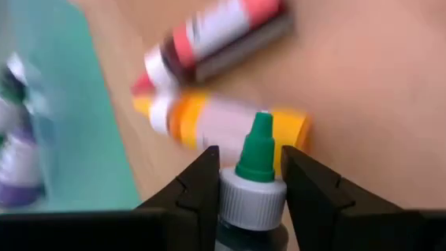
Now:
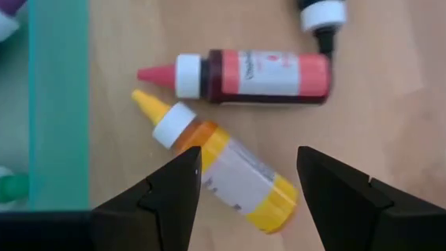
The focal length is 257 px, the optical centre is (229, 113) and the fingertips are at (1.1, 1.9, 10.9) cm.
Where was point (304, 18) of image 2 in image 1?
out of view
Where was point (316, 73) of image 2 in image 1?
out of view
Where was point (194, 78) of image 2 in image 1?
[160, 67]
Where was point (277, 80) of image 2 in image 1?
[222, 24]
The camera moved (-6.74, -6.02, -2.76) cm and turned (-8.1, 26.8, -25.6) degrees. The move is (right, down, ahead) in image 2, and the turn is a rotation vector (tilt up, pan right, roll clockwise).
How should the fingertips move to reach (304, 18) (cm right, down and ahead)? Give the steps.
Match in image 1: out of view, so can't triangulate
Depth by eye ≈ 17.6 cm
Right of the camera = (x - centre x) * depth / focal length = (304 - 229) * 17.6 / 257 = 5.1 cm
Down from the camera = (y - centre y) * depth / focal length = (18 - 113) * 17.6 / 257 = -6.5 cm
From the fingertips = (right, down, depth) - fingertips = (5.1, -6.5, 17.6) - (1.1, 1.9, 10.9) = (4.0, -8.4, 6.7) cm
Is that point where the fingertips would close? no
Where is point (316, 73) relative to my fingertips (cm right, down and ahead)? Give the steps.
Match in image 1: out of view, so can't triangulate
Depth by eye ≈ 15.6 cm
Right of the camera = (x - centre x) * depth / focal length = (316 - 229) * 15.6 / 257 = 5.3 cm
Down from the camera = (y - centre y) * depth / focal length = (73 - 113) * 15.6 / 257 = -2.4 cm
From the fingertips = (right, down, depth) - fingertips = (5.3, -2.4, 15.6) - (1.1, 1.9, 10.9) = (4.2, -4.3, 4.7) cm
Is that point where the fingertips would close? no
